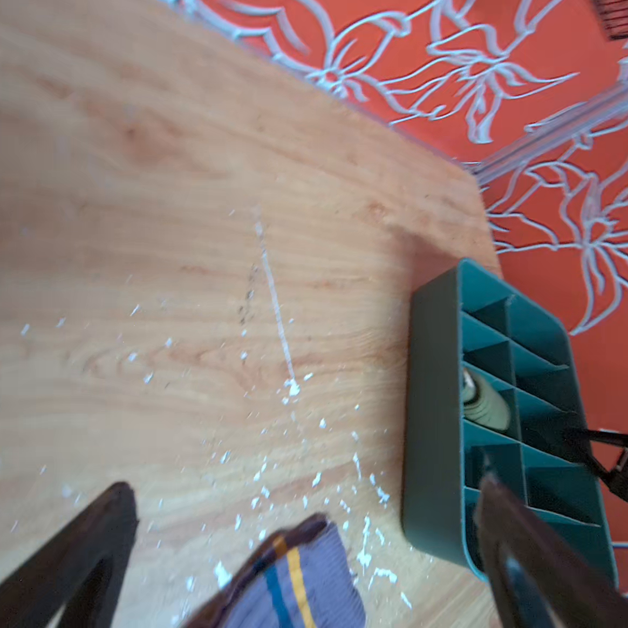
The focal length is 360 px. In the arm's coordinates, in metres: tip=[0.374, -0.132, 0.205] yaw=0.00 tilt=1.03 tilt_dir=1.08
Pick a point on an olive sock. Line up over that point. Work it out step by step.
Olive sock: pixel (485, 407)
Going straight down, the gripper lands at: (116, 477)
Offset right in the image ≈ 0.341 m
Offset up in the image ≈ 0.053 m
Image right, in the arm's axes = (cos(yaw), sin(yaw)) = (cos(0.00), sin(0.00)) = (1.000, 0.000)
Image up, in the arm's axes = (-sin(yaw), cos(yaw)) = (0.000, 1.000)
Move = offset right × image right + offset up × image up = 0.341 × (1.000, 0.000) + 0.053 × (0.000, 1.000) = (0.341, 0.053) m
Goal = tip + move = (0.374, -0.132) + (0.341, 0.053) = (0.715, -0.079) m
Distance to move = √(0.341² + 0.053²) = 0.345 m
Lined up before the move (within 0.02 m)? 0.345 ≥ 0.02, so no
